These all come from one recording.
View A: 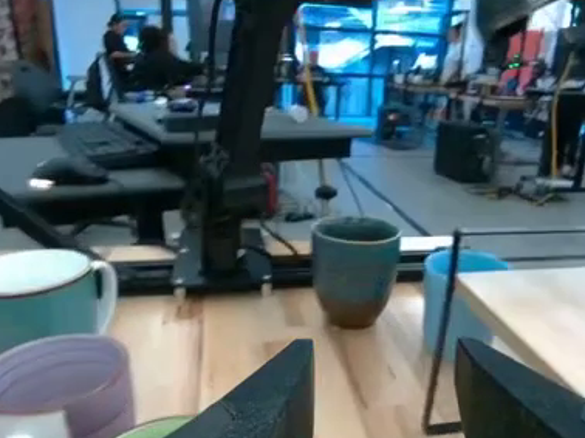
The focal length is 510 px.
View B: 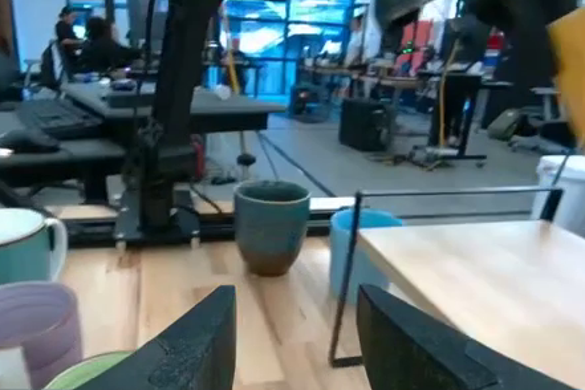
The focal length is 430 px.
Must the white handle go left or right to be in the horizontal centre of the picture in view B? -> right
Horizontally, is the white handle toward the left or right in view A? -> left
